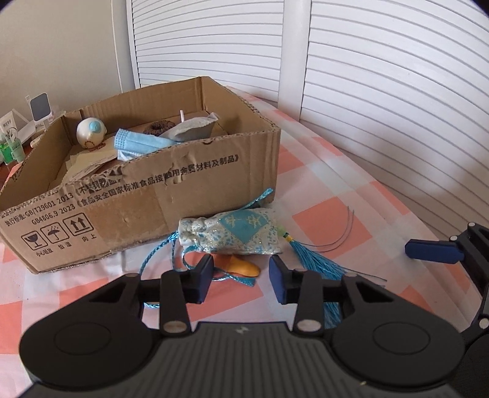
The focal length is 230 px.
Measuring each object's horizontal distance from the right edge of the image, which is closer, the blue-and-white fabric sachet at (236,234) or the round soft toy?
Answer:
The blue-and-white fabric sachet.
To spot the round soft toy near the end of an edge-to-edge sweep of the photo, should the sweep begin at the right or left edge?
Answer:
Right.
If someone said the blue-and-white fabric sachet at (236,234) is nearer the camera than the round soft toy, would they be right or wrong?
Answer:
Right.
Scanning the photo from the right edge inward, does the blue face mask show up earlier than the blue-and-white fabric sachet at (236,234)?
Answer:
No.
